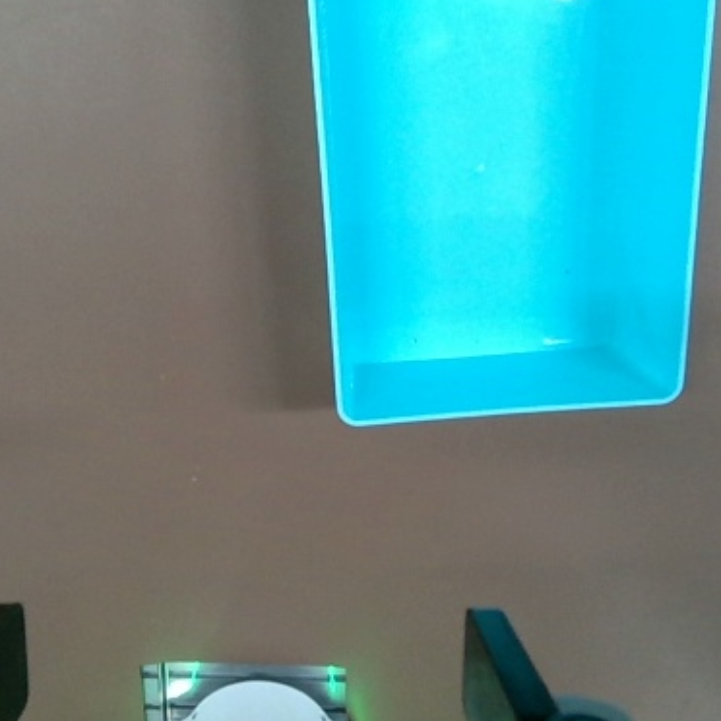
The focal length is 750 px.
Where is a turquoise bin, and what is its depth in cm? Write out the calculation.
Position in the image: (514, 45)
Edges: (322, 168), (703, 142)
Size in the image = √((703 − 322)² + (168 − 142)²) = 382 px
Real size ≈ 26.0 cm
Depth = focal length × real size / size in the image = 750 × 26.0 / 382 = 51.0 cm
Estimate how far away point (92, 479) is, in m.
0.657
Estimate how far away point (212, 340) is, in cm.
61.8
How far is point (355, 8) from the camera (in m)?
0.540
